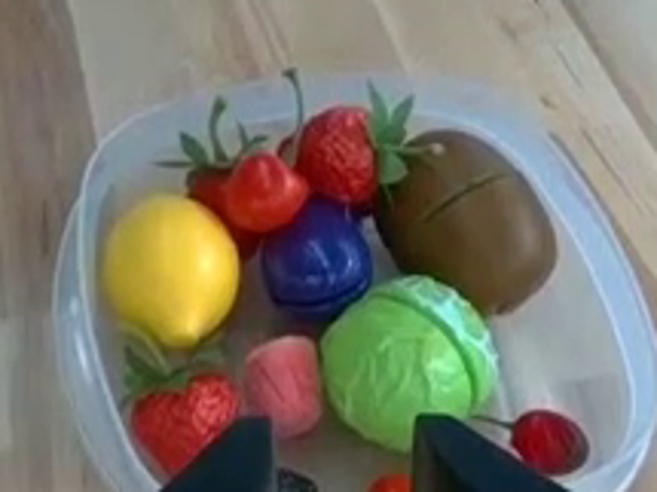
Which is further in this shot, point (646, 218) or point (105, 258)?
point (646, 218)

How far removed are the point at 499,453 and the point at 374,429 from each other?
7.91 inches

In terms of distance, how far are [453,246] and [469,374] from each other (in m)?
0.044

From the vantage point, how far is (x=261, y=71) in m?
0.422

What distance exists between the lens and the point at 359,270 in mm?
316

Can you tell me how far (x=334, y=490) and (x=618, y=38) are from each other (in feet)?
0.884

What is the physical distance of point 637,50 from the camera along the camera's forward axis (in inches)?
18.30

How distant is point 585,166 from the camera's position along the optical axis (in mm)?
413

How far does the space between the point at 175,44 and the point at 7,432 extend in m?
0.194

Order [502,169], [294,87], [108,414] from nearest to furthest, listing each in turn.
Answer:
[108,414] < [502,169] < [294,87]

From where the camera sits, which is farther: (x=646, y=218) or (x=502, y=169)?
(x=646, y=218)

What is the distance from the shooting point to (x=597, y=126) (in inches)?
16.86

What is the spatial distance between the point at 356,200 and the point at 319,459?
85mm

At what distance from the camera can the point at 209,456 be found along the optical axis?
9.4 centimetres

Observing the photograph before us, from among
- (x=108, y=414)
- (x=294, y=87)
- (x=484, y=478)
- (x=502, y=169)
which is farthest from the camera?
(x=294, y=87)

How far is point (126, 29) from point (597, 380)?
243 millimetres

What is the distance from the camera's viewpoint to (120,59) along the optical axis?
0.416m

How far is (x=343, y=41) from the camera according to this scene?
44.2cm

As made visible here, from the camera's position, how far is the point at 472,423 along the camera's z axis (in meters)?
0.323

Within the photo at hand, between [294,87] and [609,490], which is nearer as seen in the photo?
[609,490]

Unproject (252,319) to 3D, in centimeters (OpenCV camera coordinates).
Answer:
(-2.7, 2.5, 33.7)

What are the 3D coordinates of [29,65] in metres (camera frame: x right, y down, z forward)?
(-0.125, -0.074, 0.406)

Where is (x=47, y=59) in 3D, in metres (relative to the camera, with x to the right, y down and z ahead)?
(-0.118, -0.077, 0.410)
